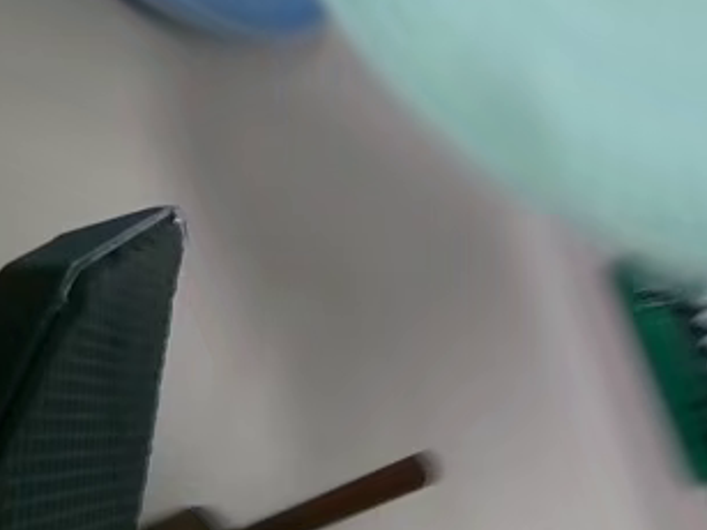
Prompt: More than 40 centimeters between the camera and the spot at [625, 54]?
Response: no

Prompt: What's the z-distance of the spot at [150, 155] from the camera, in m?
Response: Looks like 0.322 meters.

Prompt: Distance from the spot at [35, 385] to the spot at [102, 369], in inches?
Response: Approximately 0.5 inches.

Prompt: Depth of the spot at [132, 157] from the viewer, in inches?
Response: It's 12.4 inches away.

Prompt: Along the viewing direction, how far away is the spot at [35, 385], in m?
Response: 0.067 meters from the camera.

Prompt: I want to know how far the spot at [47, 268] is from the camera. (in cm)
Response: Approximately 7.8 centimeters.

